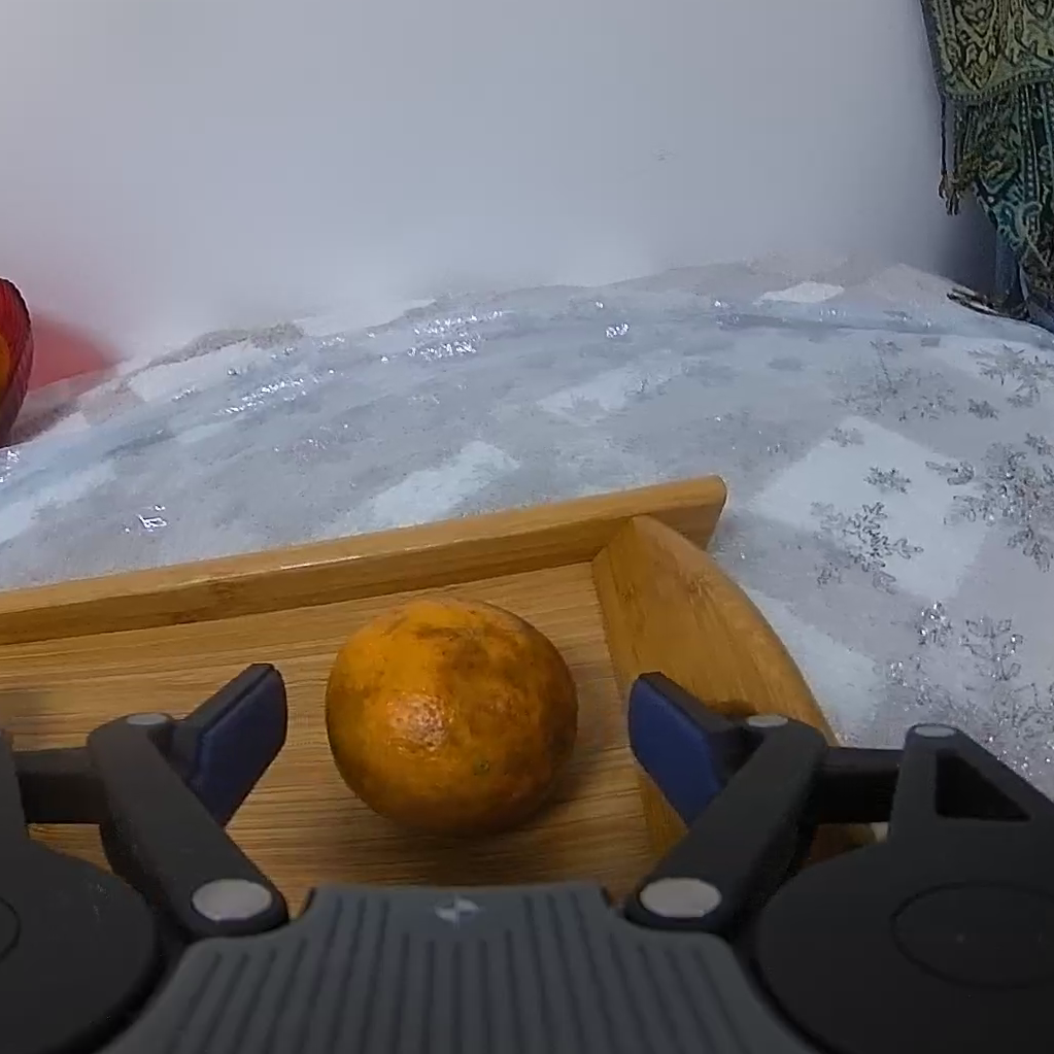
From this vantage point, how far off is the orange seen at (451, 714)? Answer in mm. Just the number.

141

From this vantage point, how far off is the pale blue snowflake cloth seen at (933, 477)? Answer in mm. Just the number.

249

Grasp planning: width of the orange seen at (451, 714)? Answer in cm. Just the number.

5.3

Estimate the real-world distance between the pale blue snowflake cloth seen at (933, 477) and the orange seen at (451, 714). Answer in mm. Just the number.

215

